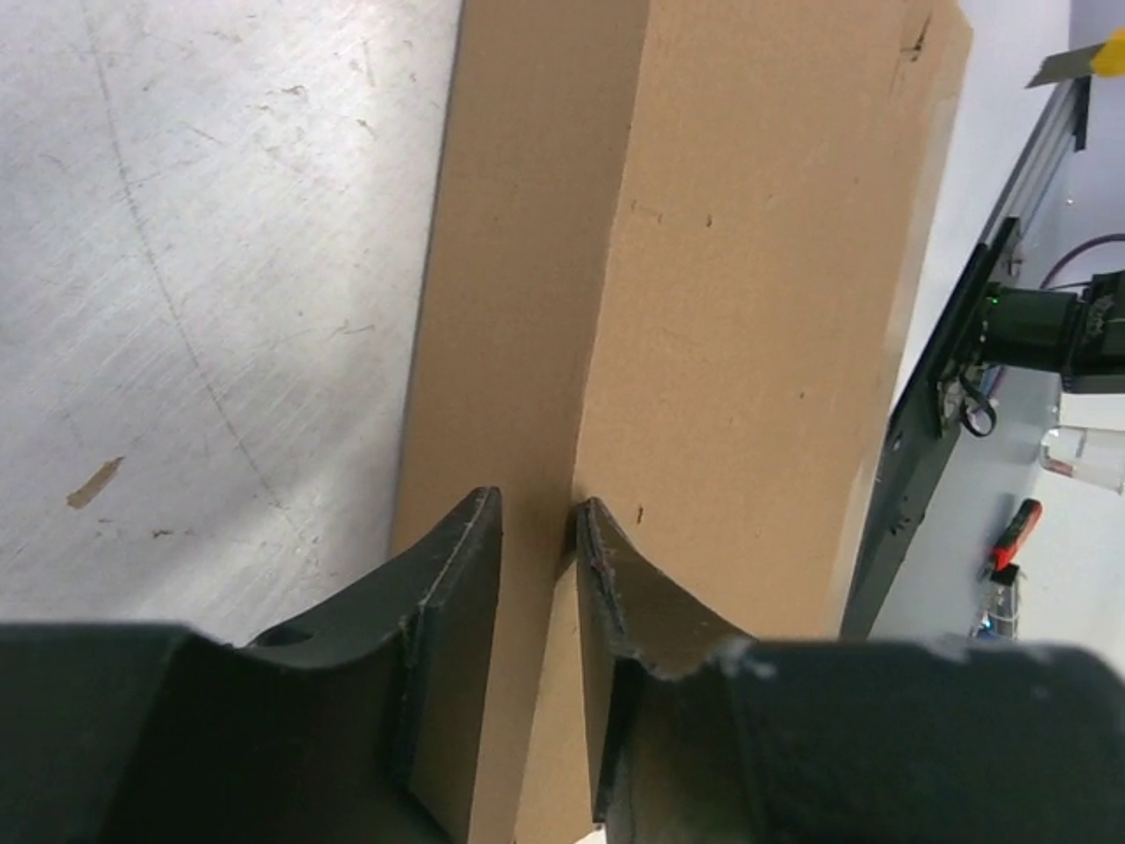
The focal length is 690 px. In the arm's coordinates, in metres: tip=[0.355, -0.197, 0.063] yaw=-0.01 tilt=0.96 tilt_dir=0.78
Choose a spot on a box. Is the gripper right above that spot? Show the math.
Box: pixel (774, 317)
Going straight down, the gripper lands at: (470, 483)
Error right in the picture ≈ 0.088 m
Error up in the picture ≈ 0.036 m
Picture right, in the arm's axes = (cos(yaw), sin(yaw)) = (cos(-0.01), sin(-0.01)) = (1.000, -0.010)
Picture up, in the arm's axes = (-sin(yaw), cos(yaw)) = (0.010, 1.000)
Move = error right * picture right + error up * picture up = 0.088 * (1.000, -0.010) + 0.036 * (0.010, 1.000) = (0.088, 0.035) m
Target = tip + move = (0.355, -0.197) + (0.088, 0.035) = (0.443, -0.162) m
Length of the move = sqrt(0.088^2 + 0.035^2) = 0.095 m
Lined up (within 0.02 m)? 0.095 >= 0.02, so no
